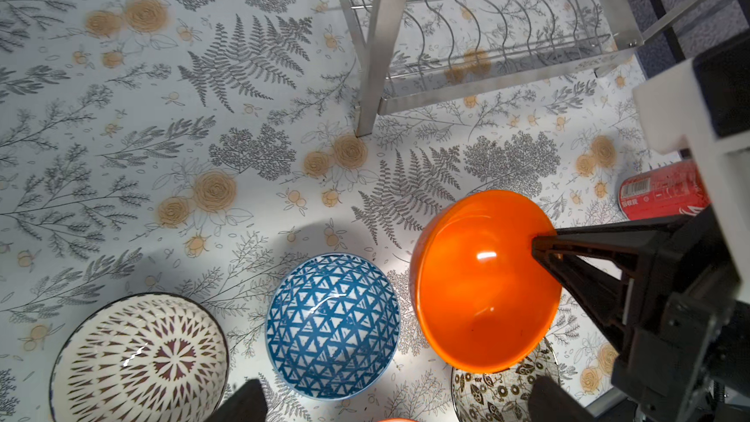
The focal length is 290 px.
The blue triangle-patterned bowl @ <334, 311> — how wide is it in reality? Give it in centimetres. Answer: roughly 12 centimetres
Say which is more distant from the camera: the red can @ <665, 192> or the orange bowl @ <483, 295>. Answer: the red can
What's the camera depth reading for the blue triangle-patterned bowl @ <334, 311>? Give it in centimetres. Answer: roughly 30 centimetres
